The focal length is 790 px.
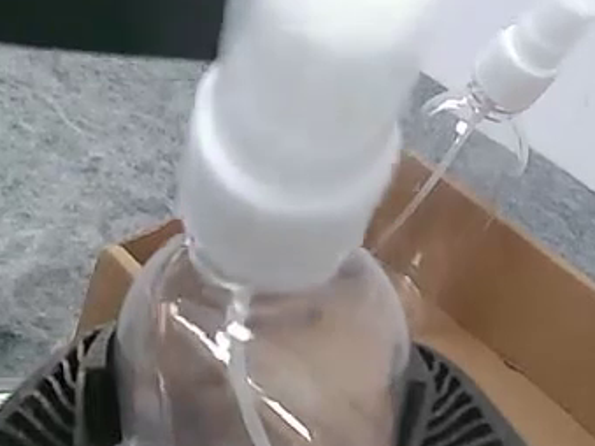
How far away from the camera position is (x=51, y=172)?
0.323 meters

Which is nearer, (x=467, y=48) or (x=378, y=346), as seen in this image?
(x=378, y=346)

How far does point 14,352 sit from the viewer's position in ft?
0.817

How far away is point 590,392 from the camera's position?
30.8 cm

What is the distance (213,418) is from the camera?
0.112 meters

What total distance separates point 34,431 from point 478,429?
5.7 cm

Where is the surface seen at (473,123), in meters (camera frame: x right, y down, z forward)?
(0.059, -0.033, 0.267)

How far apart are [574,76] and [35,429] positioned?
42.4 cm

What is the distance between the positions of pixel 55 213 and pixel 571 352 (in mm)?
206

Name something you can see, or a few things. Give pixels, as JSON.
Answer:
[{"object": "clear bottle", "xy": [269, 352]}]

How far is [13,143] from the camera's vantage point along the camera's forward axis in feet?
1.078

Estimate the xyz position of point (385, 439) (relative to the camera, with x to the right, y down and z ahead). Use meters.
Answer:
(0.013, 0.033, 0.121)

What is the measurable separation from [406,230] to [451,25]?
23.2 cm

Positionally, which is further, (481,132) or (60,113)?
(60,113)

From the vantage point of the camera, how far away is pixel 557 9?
0.243 m

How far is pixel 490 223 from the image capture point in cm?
30.9

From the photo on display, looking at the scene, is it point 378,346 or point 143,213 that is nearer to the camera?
point 378,346

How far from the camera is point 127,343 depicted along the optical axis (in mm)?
118
